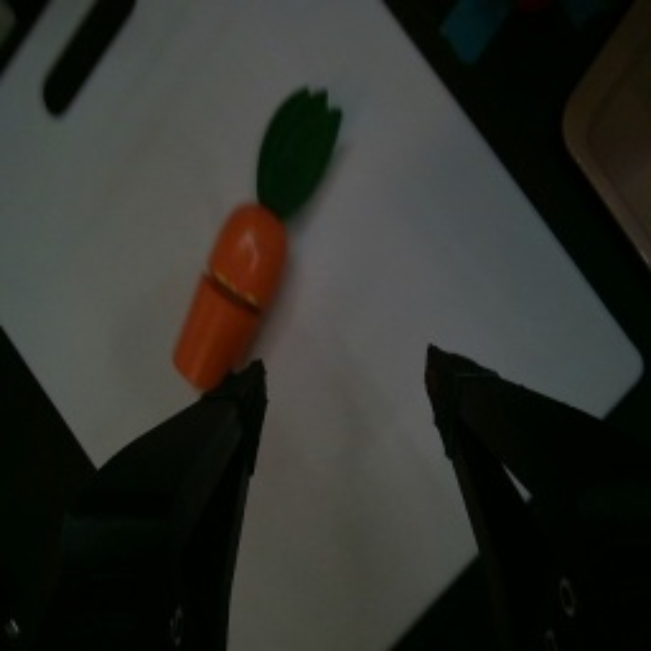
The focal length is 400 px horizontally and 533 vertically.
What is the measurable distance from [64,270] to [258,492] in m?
0.169

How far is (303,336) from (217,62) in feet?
0.454

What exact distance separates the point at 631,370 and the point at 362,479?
156 millimetres

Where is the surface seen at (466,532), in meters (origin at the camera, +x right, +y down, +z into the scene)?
(0.082, 0.090, 0.231)

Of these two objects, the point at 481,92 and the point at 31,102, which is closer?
the point at 481,92

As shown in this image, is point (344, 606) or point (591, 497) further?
point (344, 606)

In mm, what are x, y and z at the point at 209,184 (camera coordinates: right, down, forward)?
(-72, -66, 248)

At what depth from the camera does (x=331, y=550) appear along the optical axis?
0.244 meters

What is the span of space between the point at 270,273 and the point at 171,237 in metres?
0.083

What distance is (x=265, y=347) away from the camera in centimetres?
24.6

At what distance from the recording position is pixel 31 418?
0.889 ft

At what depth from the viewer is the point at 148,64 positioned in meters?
0.252

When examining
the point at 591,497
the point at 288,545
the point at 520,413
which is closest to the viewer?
the point at 591,497

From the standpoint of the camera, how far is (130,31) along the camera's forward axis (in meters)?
0.254

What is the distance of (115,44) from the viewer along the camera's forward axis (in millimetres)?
256

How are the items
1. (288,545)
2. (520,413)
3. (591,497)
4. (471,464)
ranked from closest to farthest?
(591,497) < (520,413) < (471,464) < (288,545)

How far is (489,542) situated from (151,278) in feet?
0.739

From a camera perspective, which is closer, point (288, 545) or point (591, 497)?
point (591, 497)

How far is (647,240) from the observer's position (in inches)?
8.37

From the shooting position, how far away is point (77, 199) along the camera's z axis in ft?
0.857

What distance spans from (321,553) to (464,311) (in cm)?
13.9

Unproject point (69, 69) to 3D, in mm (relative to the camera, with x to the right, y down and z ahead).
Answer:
(-168, -127, 260)

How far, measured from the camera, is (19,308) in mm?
269
